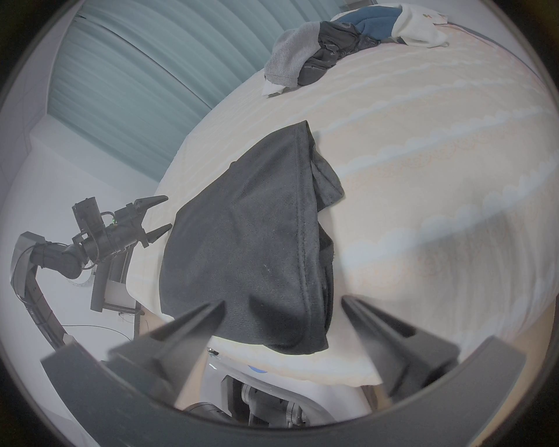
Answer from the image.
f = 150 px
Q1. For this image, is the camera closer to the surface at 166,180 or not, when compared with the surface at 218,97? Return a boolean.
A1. true

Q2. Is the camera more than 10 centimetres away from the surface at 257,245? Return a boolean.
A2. true

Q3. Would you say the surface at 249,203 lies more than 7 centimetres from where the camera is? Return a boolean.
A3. true

